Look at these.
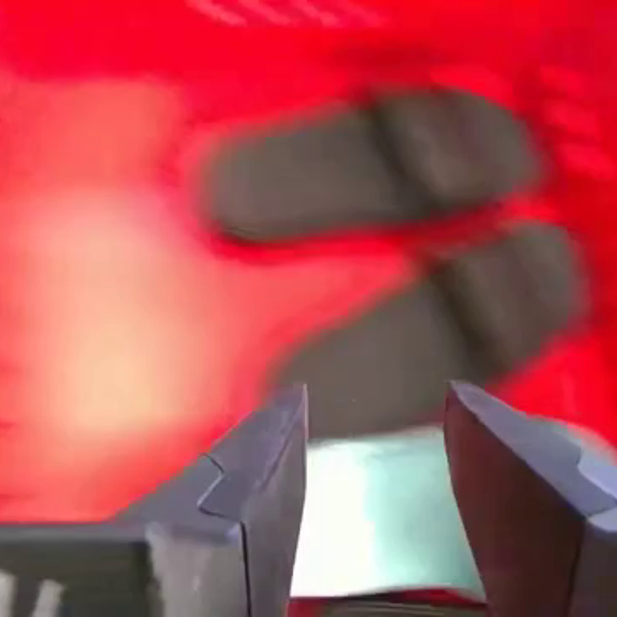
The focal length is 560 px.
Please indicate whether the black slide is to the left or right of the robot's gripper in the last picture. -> Right
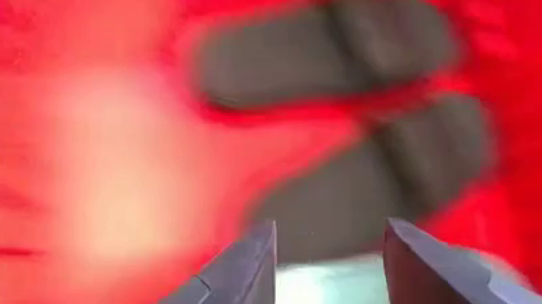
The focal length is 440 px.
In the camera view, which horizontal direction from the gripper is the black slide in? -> Right
